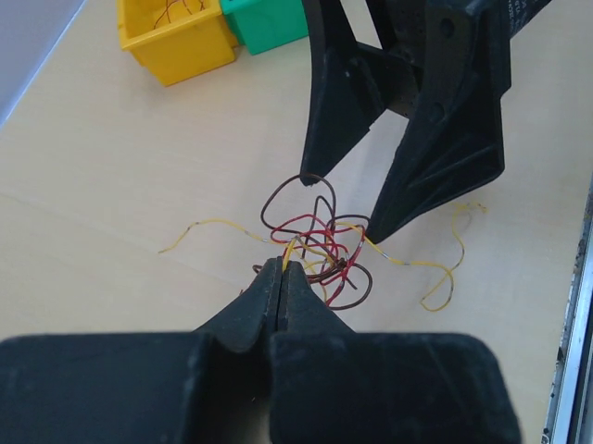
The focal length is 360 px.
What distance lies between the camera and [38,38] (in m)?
0.519

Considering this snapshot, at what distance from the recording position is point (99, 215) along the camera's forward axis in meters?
0.420

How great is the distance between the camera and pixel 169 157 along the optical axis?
42.9 cm

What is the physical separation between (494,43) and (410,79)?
6.6cm

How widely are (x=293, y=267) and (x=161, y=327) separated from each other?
280 mm

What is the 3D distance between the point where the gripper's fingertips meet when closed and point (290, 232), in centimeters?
21.8

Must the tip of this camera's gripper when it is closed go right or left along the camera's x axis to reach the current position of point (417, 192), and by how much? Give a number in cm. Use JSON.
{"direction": "right", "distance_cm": 6.7}

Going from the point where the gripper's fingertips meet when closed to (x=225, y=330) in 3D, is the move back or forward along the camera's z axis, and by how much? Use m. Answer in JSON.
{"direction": "back", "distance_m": 0.072}

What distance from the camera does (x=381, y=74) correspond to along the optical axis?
0.218m

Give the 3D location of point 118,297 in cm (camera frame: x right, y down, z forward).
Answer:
(-19.1, 7.4, 38.0)

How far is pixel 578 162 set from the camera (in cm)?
34.3

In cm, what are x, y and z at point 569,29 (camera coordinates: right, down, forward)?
(29.5, -21.7, 39.3)

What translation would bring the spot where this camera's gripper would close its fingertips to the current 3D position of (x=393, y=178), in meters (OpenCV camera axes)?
(0.052, -0.040, 0.029)

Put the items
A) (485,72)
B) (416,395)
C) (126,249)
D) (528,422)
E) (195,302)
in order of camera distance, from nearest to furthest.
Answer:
(416,395)
(485,72)
(528,422)
(195,302)
(126,249)

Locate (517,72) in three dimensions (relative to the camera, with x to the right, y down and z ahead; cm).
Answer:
(23.5, -16.7, 38.7)

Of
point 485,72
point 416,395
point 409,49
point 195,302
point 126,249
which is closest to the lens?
point 416,395

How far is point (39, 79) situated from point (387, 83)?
0.538 metres

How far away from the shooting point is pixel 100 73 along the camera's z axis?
500mm

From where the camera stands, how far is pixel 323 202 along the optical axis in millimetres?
375

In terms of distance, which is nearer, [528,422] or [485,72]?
[485,72]

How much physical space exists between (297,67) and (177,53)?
143 millimetres

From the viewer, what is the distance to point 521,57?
15.43 inches

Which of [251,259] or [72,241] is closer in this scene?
[251,259]

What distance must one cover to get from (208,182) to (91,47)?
31.1 cm

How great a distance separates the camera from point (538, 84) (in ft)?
1.237

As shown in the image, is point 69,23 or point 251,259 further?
point 69,23

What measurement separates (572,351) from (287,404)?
0.355 m
